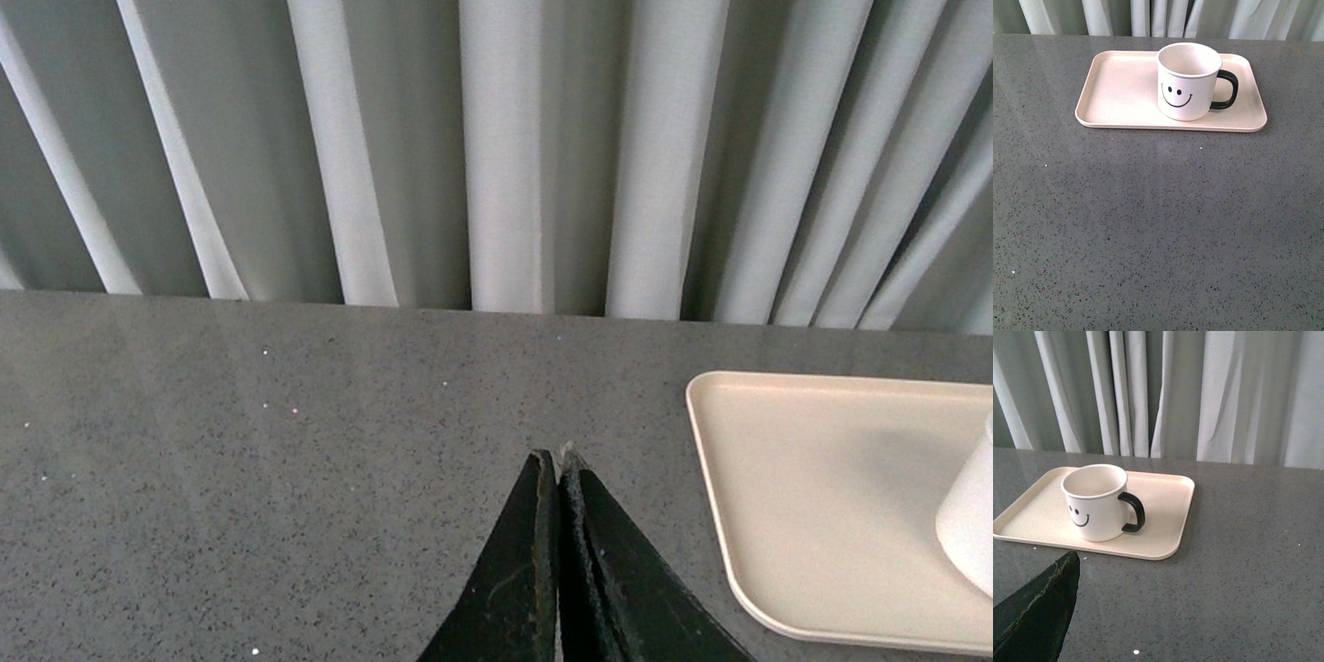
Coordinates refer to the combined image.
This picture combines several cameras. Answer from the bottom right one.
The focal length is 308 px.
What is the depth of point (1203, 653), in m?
0.316
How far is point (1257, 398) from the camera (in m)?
0.589
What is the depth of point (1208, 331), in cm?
53.4
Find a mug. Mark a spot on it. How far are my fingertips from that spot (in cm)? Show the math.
Where the fingertips would meet: pixel (1206, 561), depth ≈ 10.0 cm
Mug: pixel (1095, 501), depth ≈ 41.9 cm
Ahead = object depth − fingertip depth = 41.9 − 10.0 = 31.9 cm
Right of the fingertips ≈ -12.7 cm
Down from the fingertips ≈ -1.0 cm
Distance = √(ahead² + right² + down²) = √(31.9² + (-12.7)² + (-1.0)²) = 34.3 cm
